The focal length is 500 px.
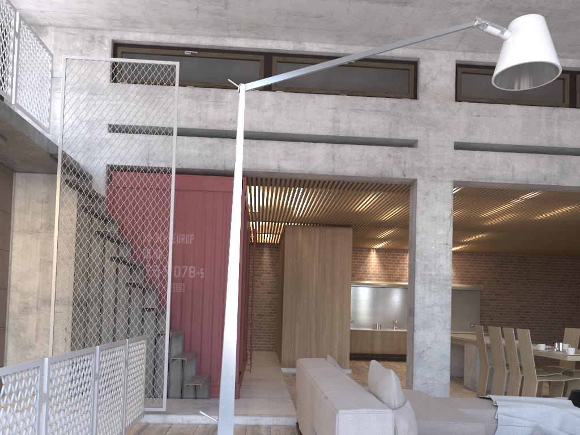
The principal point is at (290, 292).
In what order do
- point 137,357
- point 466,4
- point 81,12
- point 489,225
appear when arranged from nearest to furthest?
point 137,357 → point 466,4 → point 81,12 → point 489,225

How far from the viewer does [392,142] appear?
7187mm

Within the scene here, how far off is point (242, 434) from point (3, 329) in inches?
141

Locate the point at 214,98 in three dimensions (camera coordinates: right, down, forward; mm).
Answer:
(-1050, -2686, 6894)

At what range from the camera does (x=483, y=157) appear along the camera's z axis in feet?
23.3

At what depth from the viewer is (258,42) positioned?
22.8ft

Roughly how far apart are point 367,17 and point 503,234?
6.88 metres

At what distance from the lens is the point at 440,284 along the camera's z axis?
22.9 feet

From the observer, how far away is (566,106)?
727 centimetres

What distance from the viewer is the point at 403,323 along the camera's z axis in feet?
47.6

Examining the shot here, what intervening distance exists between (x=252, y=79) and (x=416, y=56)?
7.73ft

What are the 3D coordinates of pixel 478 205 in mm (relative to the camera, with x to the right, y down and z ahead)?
(3308, -1518, 8724)

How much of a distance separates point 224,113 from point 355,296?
8.47 m

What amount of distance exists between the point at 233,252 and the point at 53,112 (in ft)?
17.0

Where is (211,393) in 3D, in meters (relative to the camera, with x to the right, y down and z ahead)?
(-1.08, 1.39, 6.85)

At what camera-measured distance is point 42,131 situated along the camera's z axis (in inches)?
265

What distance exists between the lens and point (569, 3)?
597 centimetres

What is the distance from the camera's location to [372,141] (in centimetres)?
717

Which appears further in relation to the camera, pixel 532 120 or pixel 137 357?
pixel 532 120

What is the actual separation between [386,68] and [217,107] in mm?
2500

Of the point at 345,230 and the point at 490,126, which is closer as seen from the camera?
the point at 490,126

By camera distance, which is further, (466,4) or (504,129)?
(504,129)

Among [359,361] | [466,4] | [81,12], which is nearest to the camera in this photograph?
[466,4]
